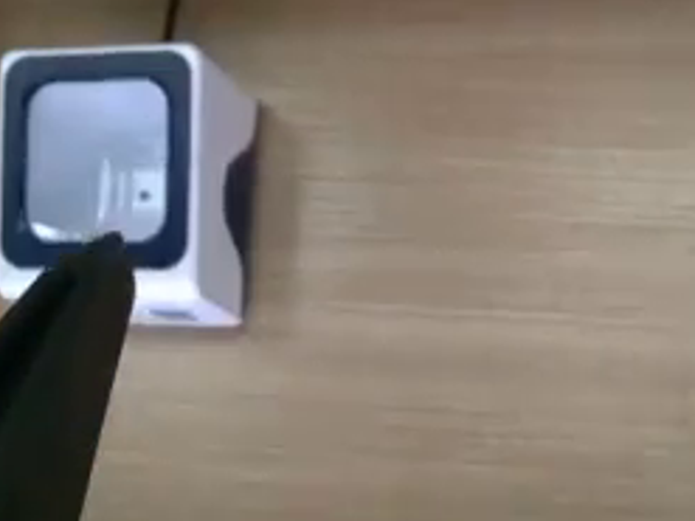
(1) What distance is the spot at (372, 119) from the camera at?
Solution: ~433 mm
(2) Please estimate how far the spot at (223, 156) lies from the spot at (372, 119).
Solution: ~74 mm
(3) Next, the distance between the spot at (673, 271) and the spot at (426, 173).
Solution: ~118 mm
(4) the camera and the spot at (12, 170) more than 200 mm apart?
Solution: yes
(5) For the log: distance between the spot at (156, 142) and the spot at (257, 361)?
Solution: ~107 mm
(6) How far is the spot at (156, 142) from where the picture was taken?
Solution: ~388 mm
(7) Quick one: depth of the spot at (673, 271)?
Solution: ~383 mm
